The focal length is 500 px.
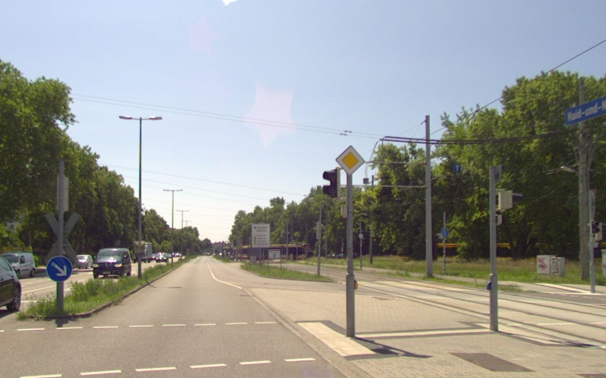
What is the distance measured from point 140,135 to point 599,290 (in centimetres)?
2366

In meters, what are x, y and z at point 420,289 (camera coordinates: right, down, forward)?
(5.48, 4.70, 24.68)

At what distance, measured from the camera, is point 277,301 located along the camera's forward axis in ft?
52.8

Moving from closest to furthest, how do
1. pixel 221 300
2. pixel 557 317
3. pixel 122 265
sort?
pixel 557 317, pixel 221 300, pixel 122 265

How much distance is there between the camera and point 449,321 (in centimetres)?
1228

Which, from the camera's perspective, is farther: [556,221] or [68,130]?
[556,221]

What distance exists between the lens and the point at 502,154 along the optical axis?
176 ft

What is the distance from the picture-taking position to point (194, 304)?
1465 centimetres

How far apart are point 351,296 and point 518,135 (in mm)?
38275

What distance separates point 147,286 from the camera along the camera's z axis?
23.0 metres

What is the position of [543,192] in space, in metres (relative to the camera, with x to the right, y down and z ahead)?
(22.07, 0.45, 50.68)

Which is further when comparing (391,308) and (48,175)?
(48,175)

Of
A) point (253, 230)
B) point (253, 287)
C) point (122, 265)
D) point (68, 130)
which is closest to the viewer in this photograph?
point (253, 287)

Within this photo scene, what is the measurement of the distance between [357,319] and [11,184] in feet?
156

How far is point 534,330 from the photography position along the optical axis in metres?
11.6

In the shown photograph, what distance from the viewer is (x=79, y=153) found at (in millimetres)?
49350

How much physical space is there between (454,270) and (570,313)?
2857cm

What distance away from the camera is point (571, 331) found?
38.0ft

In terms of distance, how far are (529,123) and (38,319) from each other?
48990 mm

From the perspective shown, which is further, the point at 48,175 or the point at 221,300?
the point at 48,175

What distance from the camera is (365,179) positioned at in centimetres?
2933

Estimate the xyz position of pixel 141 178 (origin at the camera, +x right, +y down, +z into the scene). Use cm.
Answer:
(-876, -58, 2656)

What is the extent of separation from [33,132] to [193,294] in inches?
1124
